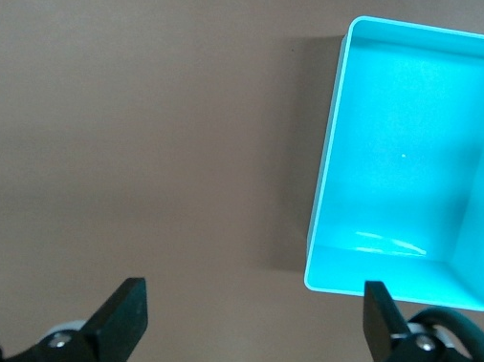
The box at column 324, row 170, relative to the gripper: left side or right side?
right
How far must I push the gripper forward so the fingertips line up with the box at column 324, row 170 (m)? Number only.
0.271
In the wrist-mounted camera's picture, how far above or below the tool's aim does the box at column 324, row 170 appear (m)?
0.008 up
